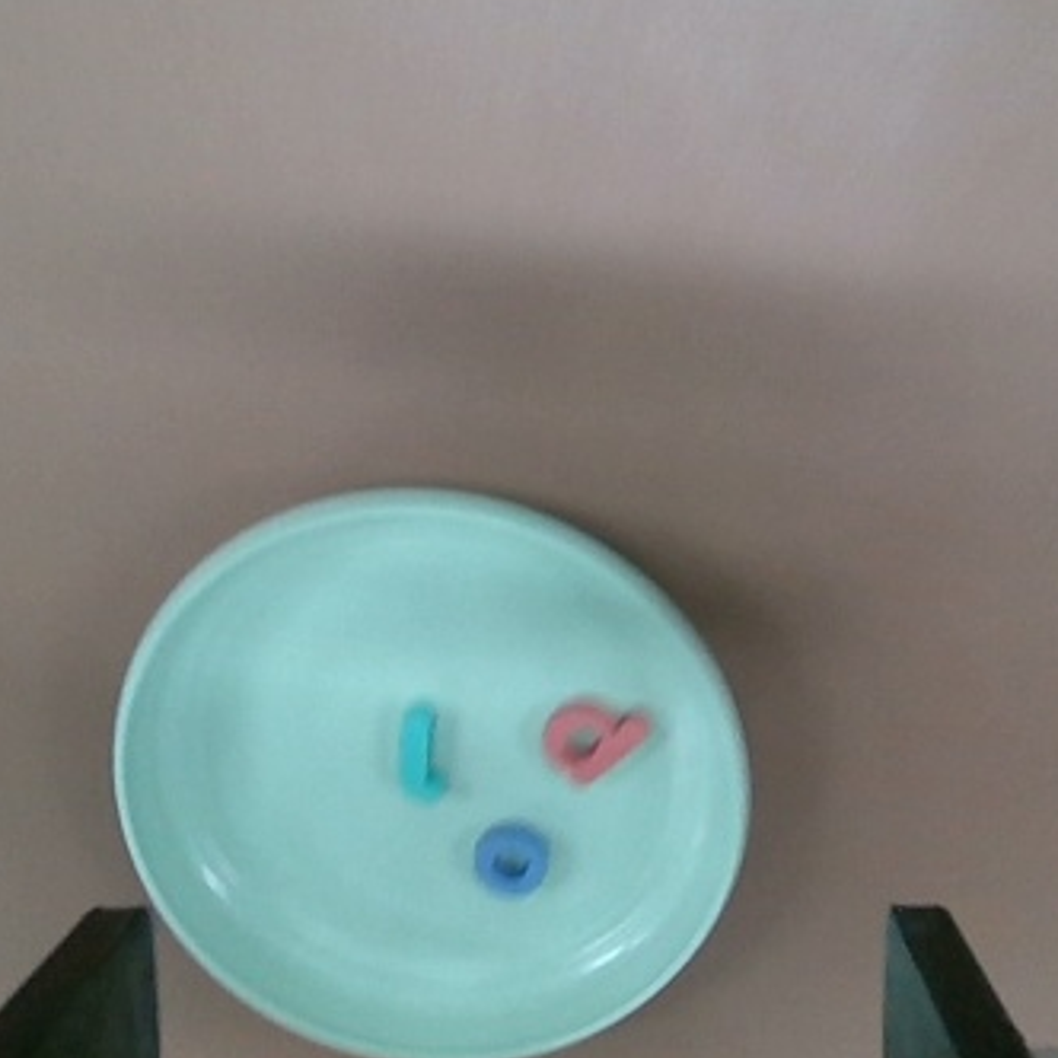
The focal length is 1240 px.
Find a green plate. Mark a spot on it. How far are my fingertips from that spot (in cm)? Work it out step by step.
Where the fingertips would meet: at (525, 933), depth ≈ 16.4 cm
Green plate: at (377, 619), depth ≈ 39.2 cm
Ahead = object depth - fingertip depth = 39.2 - 16.4 = 22.8 cm
Right of the fingertips ≈ -6.1 cm
Down from the fingertips ≈ -1.4 cm
Total distance = sqrt(ahead^2 + right^2 + down^2) = sqrt(22.8^2 + (-6.1)^2 + (-1.4)^2) = 23.6 cm
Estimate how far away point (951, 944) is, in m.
0.14
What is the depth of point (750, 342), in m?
0.37
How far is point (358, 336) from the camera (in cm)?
37.7
